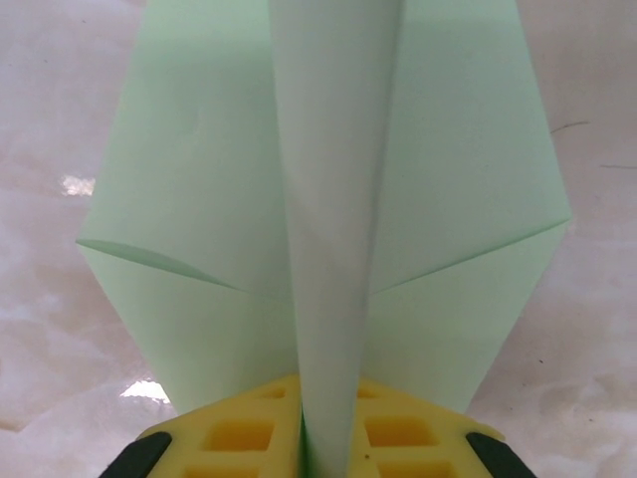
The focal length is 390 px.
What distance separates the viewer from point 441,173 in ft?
0.28

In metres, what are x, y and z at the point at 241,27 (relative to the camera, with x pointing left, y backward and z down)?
(0.016, -0.081, -0.045)

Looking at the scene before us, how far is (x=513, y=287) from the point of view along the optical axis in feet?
0.29

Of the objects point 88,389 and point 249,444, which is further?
point 88,389

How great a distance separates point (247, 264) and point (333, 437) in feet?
0.13

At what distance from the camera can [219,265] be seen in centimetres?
8.8

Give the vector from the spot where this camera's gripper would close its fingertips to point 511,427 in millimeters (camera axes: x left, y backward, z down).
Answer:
(-47, -2, 10)

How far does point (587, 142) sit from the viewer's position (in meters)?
0.08

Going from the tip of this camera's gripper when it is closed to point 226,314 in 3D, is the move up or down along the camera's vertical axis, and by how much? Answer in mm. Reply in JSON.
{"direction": "up", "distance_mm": 19}

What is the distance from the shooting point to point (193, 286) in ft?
0.29

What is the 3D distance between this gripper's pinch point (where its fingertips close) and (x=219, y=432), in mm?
31

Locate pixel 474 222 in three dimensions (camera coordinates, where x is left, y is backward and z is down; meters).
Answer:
(-0.034, -0.086, -0.005)

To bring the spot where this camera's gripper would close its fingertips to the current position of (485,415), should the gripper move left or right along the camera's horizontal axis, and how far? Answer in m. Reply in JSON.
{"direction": "right", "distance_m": 0.040}

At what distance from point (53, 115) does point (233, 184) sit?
40 mm

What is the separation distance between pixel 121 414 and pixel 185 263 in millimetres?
42

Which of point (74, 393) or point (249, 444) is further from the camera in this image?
point (74, 393)

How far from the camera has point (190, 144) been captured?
0.08 meters

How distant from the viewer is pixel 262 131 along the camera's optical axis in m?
0.08

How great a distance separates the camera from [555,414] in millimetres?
95

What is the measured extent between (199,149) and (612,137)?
0.294ft

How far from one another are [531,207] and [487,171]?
13 mm

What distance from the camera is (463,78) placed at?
8.2 centimetres

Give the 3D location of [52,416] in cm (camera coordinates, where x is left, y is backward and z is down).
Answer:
(6.5, -9.4, 4.2)

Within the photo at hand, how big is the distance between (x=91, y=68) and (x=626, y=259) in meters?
0.12
